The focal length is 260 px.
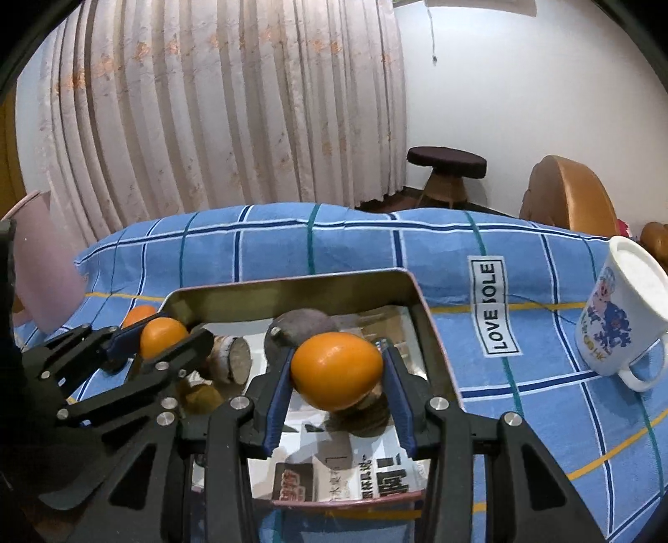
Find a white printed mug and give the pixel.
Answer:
(618, 322)

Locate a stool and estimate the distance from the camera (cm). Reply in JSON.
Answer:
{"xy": [447, 167], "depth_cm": 150.0}

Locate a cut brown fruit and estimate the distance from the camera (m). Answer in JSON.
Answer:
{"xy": [234, 359], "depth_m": 0.157}

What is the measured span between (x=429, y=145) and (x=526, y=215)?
3.514ft

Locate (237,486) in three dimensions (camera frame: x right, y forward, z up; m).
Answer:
(-0.023, 0.042, -0.045)

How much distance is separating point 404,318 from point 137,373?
0.203 metres

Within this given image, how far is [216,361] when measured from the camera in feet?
0.493

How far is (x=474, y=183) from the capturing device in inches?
75.45

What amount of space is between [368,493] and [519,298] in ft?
0.643

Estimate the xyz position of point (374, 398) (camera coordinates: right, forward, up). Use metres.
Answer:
(0.021, 0.132, -0.061)

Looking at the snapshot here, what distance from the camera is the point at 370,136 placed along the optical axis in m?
1.650

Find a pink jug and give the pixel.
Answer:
[38,267]

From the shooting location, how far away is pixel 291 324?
146 millimetres

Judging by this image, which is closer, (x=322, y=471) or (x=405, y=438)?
(x=405, y=438)

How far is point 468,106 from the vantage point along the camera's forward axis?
5.015ft

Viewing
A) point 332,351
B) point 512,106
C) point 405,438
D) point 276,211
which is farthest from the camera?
point 512,106

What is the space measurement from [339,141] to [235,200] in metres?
0.799

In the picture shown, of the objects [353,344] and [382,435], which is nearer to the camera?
[353,344]

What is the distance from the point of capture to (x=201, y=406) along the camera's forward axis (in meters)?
0.134

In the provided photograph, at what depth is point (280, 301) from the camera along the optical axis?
0.201 meters

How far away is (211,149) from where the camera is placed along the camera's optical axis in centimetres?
91.7
